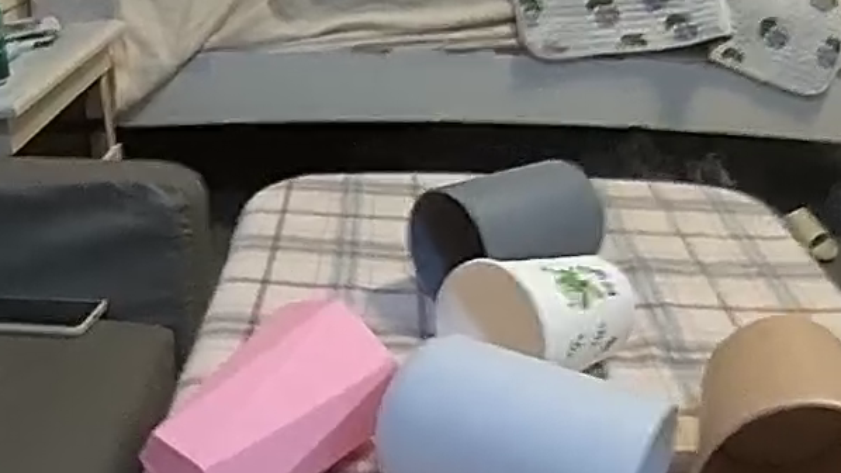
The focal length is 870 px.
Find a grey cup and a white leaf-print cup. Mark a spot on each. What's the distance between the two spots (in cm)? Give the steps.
Grey cup: pixel (502, 223), depth ≈ 44.9 cm
White leaf-print cup: pixel (544, 310), depth ≈ 36.7 cm
Difference in the image plane ≈ 4.8 cm
Depth difference = 44.9 - 36.7 = 8.2 cm
Straight-line distance = sqrt(difference in the image plane^2 + depth difference^2) = sqrt(4.8^2 + 8.2^2) = 9.5 cm
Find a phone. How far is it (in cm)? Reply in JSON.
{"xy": [27, 314], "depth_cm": 86.9}
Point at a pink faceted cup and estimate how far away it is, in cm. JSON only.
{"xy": [270, 420], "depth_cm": 32.5}
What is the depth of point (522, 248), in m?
0.453
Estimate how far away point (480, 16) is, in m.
1.468
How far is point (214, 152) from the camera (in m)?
1.705
